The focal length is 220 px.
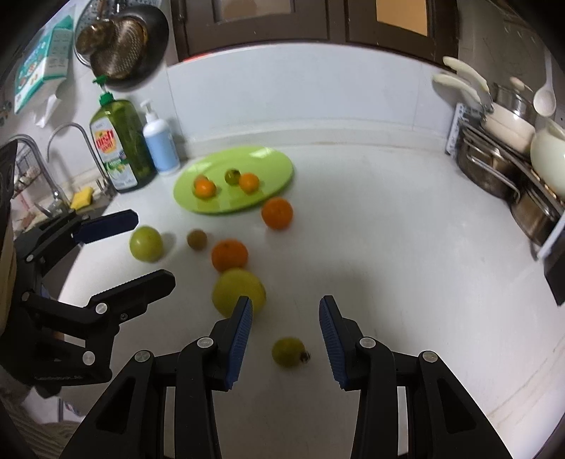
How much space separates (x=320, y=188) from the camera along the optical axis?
354 millimetres

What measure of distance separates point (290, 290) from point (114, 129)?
0.453 metres

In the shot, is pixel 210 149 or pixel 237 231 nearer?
pixel 237 231

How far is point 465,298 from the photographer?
198mm

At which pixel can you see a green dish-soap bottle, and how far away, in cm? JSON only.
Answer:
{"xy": [119, 148], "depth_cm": 32.5}

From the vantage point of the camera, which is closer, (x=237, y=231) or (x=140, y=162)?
(x=237, y=231)

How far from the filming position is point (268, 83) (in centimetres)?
37.5

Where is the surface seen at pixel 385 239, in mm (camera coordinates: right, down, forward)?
(134, -4, 271)

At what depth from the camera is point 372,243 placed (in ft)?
0.877

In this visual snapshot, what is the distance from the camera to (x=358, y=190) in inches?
13.63

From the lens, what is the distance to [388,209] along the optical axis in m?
0.312

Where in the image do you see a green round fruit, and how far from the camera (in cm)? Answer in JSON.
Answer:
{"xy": [146, 244], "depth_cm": 24.1}

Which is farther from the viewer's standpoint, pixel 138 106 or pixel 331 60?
pixel 138 106

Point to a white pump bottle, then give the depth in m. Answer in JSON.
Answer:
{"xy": [161, 145], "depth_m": 0.375}

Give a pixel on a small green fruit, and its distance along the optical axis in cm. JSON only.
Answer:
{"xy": [287, 351], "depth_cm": 16.5}

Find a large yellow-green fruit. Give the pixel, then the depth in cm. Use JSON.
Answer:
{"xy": [232, 286], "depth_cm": 18.6}

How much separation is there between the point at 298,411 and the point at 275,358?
0.178ft

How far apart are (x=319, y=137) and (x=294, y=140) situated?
2.35 inches

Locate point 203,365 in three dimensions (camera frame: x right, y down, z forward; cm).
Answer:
(-2.9, 4.3, 6.4)

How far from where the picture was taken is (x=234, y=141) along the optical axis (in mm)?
465

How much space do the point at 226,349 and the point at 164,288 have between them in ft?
0.202

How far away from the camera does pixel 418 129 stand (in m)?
0.444

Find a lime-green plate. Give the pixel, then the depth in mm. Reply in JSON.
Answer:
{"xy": [268, 162], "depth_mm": 404}
